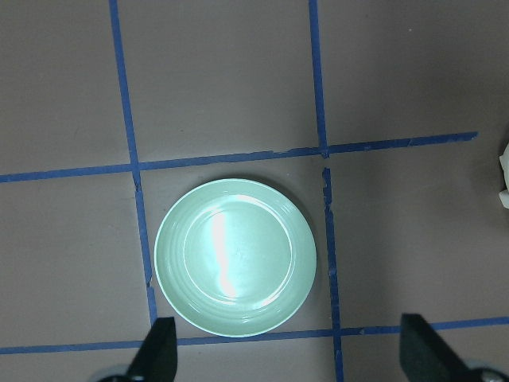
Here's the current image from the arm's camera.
Left or right of the claw is the green plate @ (236, 256)? left
Teleop check — nudging the hand 50 centimetres forward, would it still be short of the green plate @ (236, 256)? Return a boolean. False
